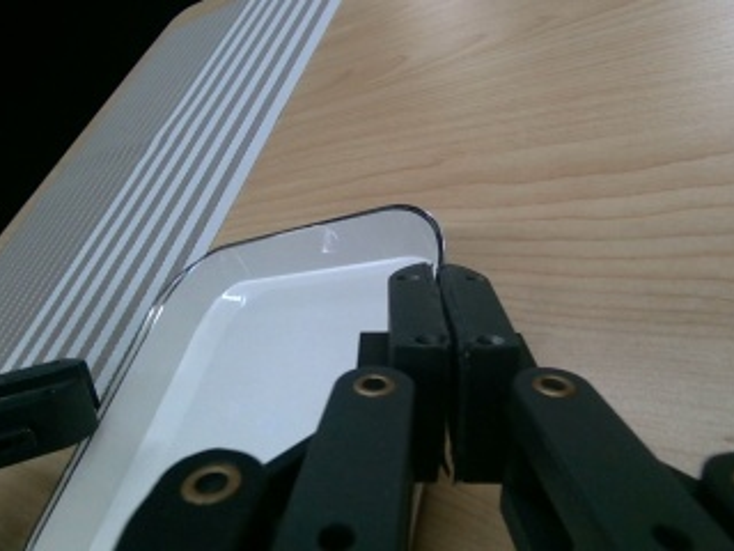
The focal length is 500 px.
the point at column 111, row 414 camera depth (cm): 20.7
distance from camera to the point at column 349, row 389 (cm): 7.1
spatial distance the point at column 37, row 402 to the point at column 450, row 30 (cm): 27.6
